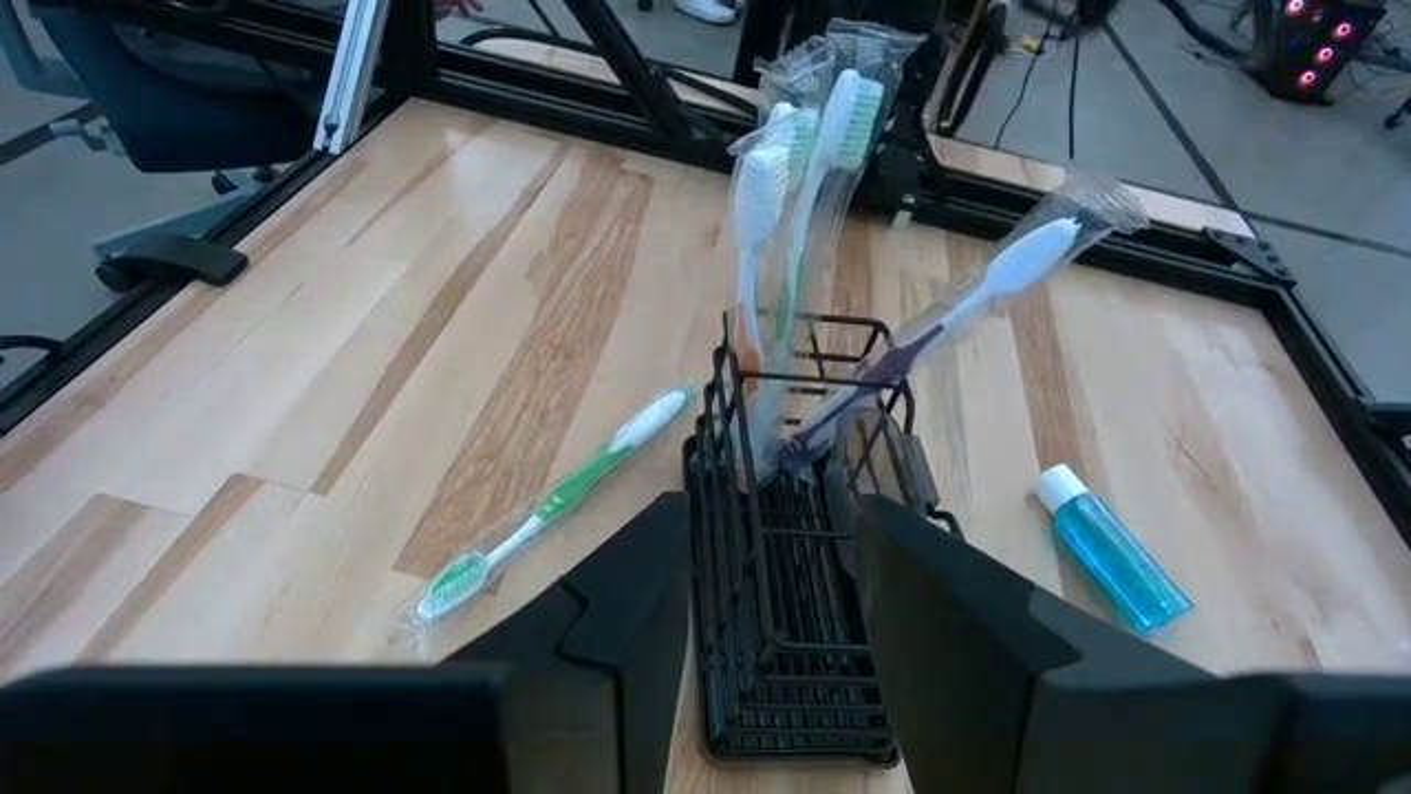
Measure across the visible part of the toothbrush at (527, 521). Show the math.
True size ≈ 18.1 cm
Edge pixels: (418, 617), (686, 384)
Size in the image = √((686 − 418)² + (617 − 384)²) = 355 px
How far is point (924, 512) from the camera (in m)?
0.259
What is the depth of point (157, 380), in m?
0.351
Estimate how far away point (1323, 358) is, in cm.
51.8
